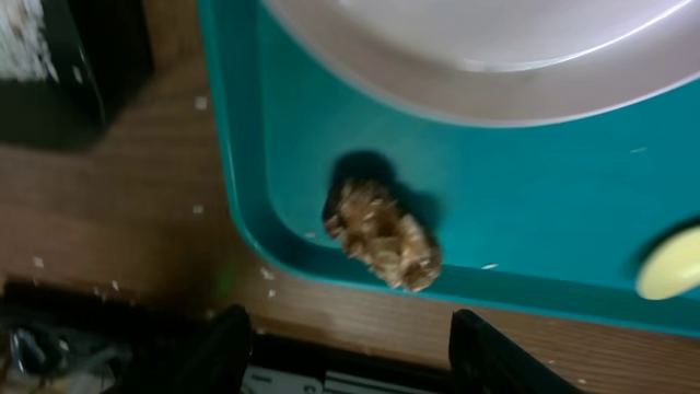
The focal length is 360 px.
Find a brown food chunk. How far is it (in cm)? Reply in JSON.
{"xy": [383, 236], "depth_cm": 16.6}
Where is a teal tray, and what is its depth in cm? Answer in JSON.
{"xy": [550, 200], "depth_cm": 16.6}
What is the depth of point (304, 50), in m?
0.138
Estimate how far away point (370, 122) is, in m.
0.153
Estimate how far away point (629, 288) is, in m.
0.193
